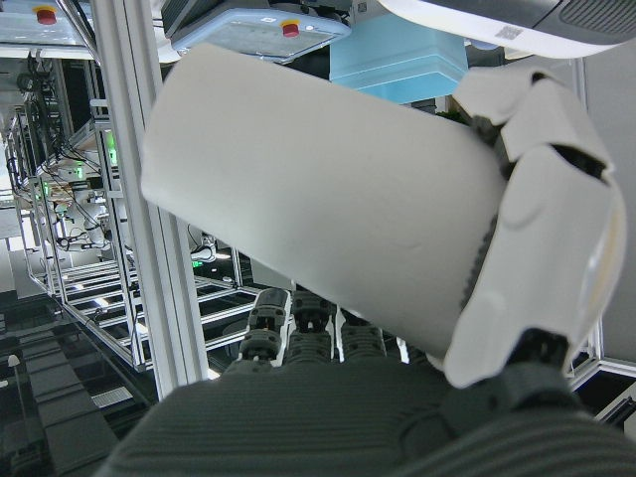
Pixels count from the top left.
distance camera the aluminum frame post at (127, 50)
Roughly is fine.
488 mm
